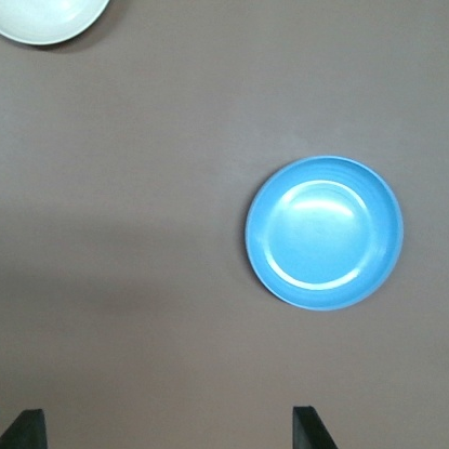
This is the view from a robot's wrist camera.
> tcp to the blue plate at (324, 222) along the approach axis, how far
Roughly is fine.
0.39 m
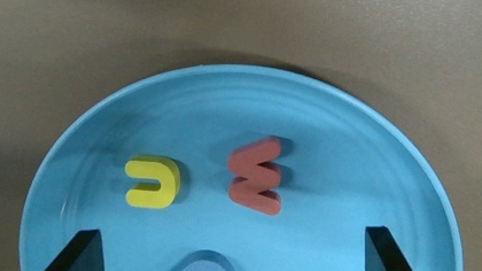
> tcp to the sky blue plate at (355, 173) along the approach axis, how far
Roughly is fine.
0.04 m
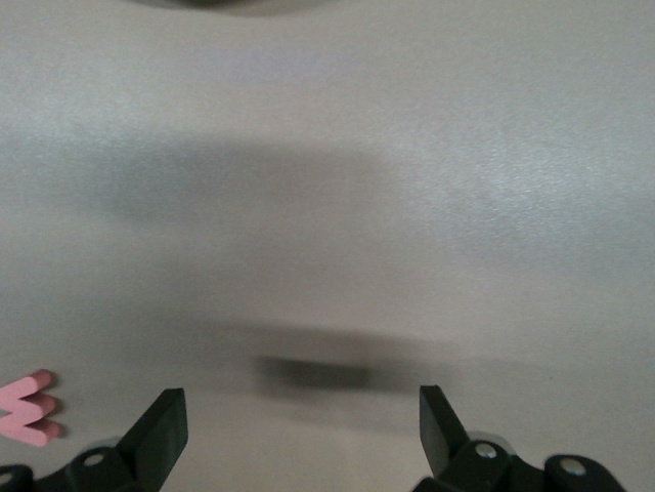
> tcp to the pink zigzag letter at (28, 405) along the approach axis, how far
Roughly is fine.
0.02 m
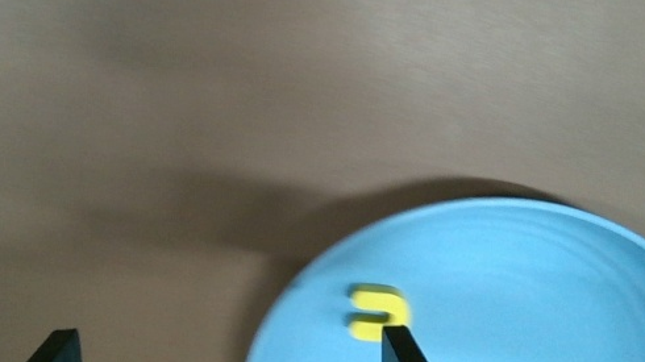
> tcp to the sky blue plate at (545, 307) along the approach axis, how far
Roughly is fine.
0.05 m
